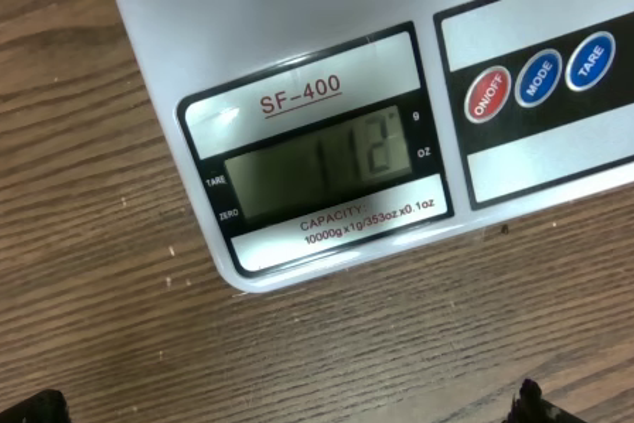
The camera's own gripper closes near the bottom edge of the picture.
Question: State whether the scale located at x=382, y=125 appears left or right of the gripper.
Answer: Right!

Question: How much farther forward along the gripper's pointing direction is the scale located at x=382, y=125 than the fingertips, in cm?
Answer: The scale located at x=382, y=125: 6 cm.

